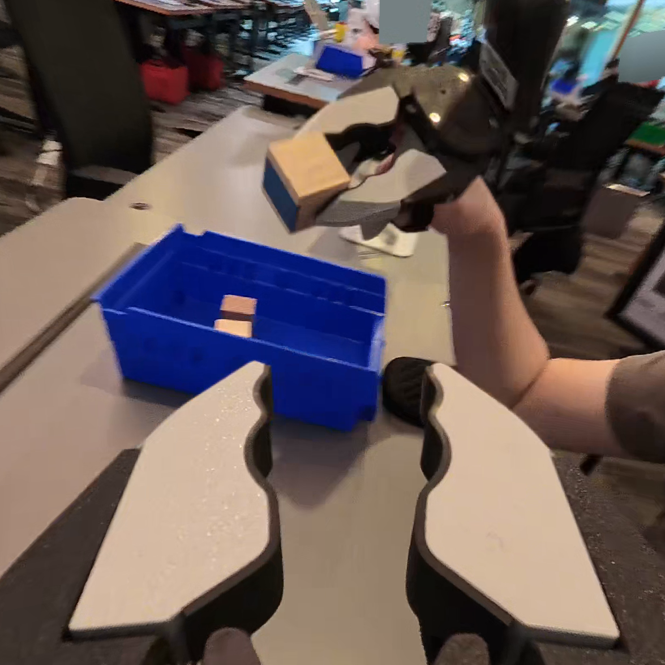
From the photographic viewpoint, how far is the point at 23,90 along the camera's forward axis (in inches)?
145.75

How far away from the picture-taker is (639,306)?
83.4 cm

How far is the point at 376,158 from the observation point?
163.0 cm

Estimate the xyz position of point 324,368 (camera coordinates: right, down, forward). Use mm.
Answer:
(-7, 39, 450)

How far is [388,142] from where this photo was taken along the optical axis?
348 mm

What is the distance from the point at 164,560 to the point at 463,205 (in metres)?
0.349

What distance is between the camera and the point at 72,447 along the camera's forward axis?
16.65 inches

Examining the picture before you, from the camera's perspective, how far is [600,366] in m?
0.449

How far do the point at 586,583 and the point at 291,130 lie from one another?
186.3cm

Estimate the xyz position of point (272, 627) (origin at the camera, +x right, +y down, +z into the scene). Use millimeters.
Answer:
(-45, 224, 318)

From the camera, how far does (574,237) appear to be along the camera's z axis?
2.387 meters

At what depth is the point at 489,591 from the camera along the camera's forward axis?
61 millimetres

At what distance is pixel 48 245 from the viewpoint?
2.338 ft

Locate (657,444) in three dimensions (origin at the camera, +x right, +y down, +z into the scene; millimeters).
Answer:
(294, 102, 387)
